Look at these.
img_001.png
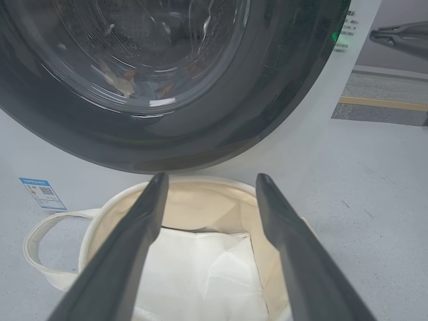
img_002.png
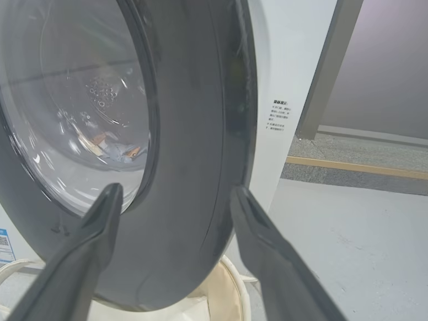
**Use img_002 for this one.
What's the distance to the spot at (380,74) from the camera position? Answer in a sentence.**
The range from the camera to the spot at (380,74) is 55.0 inches.

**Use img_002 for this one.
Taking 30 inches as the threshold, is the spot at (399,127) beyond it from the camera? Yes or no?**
Yes.

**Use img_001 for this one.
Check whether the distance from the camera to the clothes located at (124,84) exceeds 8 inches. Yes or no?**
Yes.

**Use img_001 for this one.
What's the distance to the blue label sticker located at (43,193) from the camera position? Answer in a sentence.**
The blue label sticker located at (43,193) has a depth from the camera of 19.4 inches.

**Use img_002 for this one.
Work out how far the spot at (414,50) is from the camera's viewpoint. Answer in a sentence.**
Measured from the camera, the spot at (414,50) is 52.9 inches away.

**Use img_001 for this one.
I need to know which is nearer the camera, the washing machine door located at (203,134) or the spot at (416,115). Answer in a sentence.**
Between the washing machine door located at (203,134) and the spot at (416,115), the lens is nearest to the washing machine door located at (203,134).

